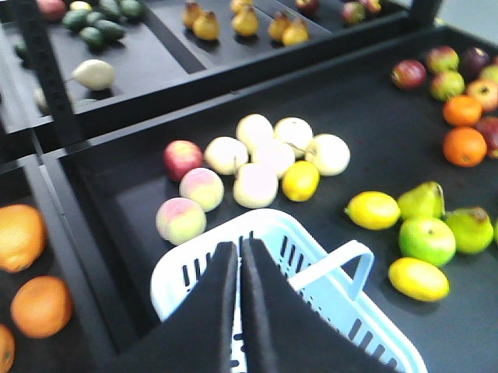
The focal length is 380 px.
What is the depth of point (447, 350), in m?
0.53
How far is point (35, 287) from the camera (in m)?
0.51
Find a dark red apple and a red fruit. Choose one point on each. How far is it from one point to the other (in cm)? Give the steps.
Dark red apple: at (182, 155), depth ~ 71.1 cm
Red fruit: at (486, 126), depth ~ 81.3 cm
Offset across the image ~ 62.8 cm
Depth offset = 81.3 - 71.1 = 10.2 cm
Total distance = sqrt(offset across the image**2 + depth offset**2) = sqrt(62.8**2 + 10.2**2) = 63.6 cm
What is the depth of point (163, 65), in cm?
107.3
